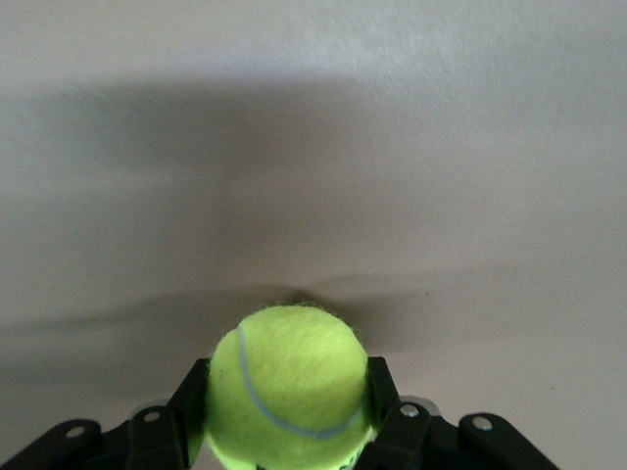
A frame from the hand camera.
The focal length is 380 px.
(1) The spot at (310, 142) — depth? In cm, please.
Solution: 15 cm or so.
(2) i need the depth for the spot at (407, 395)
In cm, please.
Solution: Looks like 19 cm.
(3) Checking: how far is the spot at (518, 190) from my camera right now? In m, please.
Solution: I'd say 0.16 m.
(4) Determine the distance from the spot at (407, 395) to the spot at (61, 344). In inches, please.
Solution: Estimated: 7 in.
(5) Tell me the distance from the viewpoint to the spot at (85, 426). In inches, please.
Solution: It's roughly 4 in from the lens.
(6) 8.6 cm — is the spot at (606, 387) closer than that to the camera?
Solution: nope
